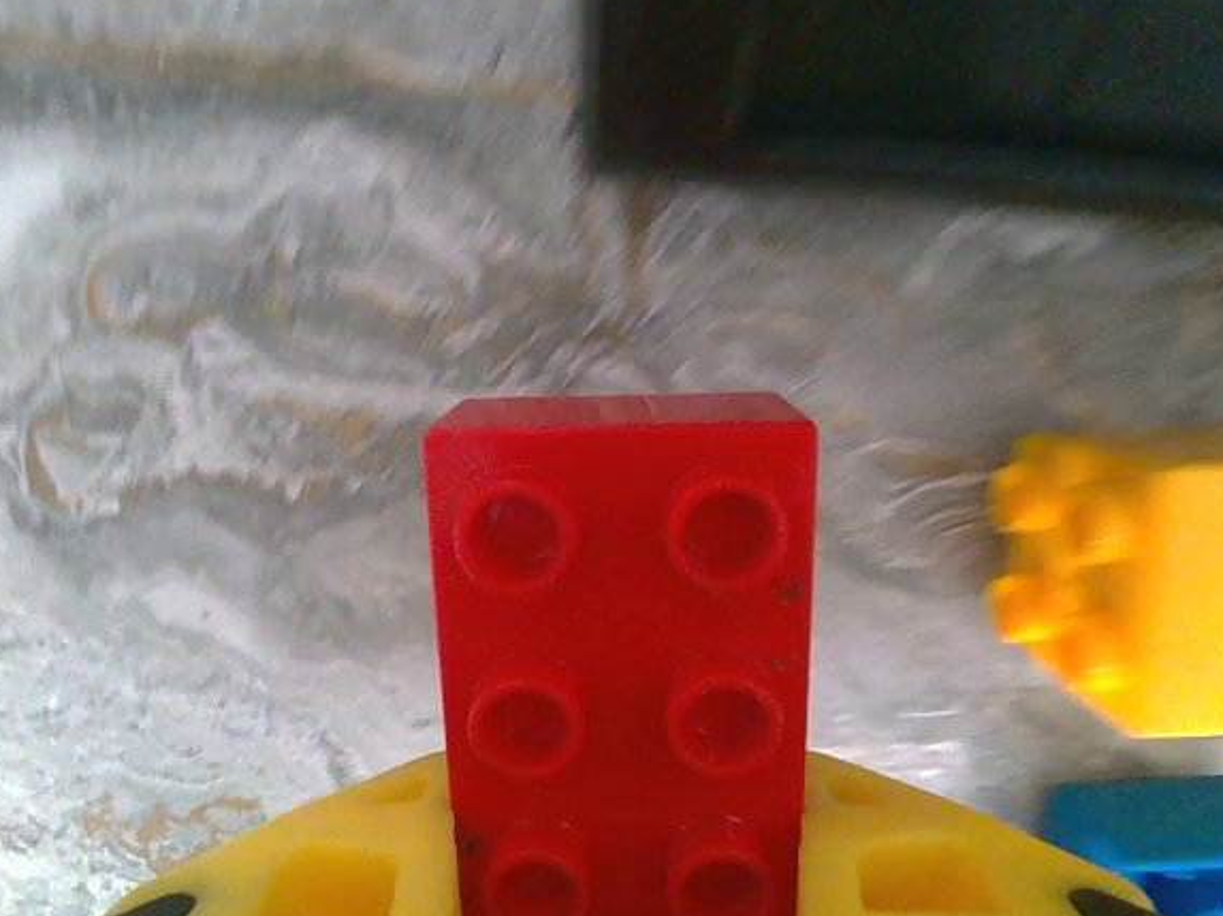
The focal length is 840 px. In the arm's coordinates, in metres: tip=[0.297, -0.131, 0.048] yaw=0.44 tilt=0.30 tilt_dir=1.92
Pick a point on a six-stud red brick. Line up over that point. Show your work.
Six-stud red brick: pixel (620, 618)
Spot straight below the gripper: (622, 805)
Offset right in the image ≈ -0.002 m
Offset up in the image ≈ 0.027 m
Image right, in the arm's axes = (cos(yaw), sin(yaw)) = (cos(0.44), sin(0.44)) = (0.905, 0.426)
Image up, in the arm's axes = (-sin(yaw), cos(yaw)) = (-0.426, 0.905)
Move = offset right · image right + offset up · image up = -0.002 · (0.905, 0.426) + 0.027 · (-0.426, 0.905) = (-0.013, 0.024) m
Goal = tip + move = (0.297, -0.131) + (-0.013, 0.024) = (0.284, -0.107) m
Length of the move = √((-0.013)² + 0.024²) = 0.027 m
Lined up before moving (within 0.02 m)? 0.027 ≥ 0.02, so no
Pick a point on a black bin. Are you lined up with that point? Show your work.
Black bin: pixel (944, 84)
Spot straight below the gripper: (622, 805)
Offset right in the image ≈ 0.043 m
Offset up in the image ≈ 0.085 m
Image right, in the arm's axes = (cos(yaw), sin(yaw)) = (cos(0.44), sin(0.44)) = (0.905, 0.426)
Image up, in the arm's axes = (-sin(yaw), cos(yaw)) = (-0.426, 0.905)
Move = offset right · image right + offset up · image up = 0.043 · (0.905, 0.426) + 0.085 · (-0.426, 0.905) = (0.003, 0.095) m
Goal = tip + move = (0.297, -0.131) + (0.003, 0.095) = (0.300, -0.036) m
Length of the move = √(0.003² + 0.095²) = 0.095 m
Lined up (within 0.02 m)? 0.095 ≥ 0.02, so no
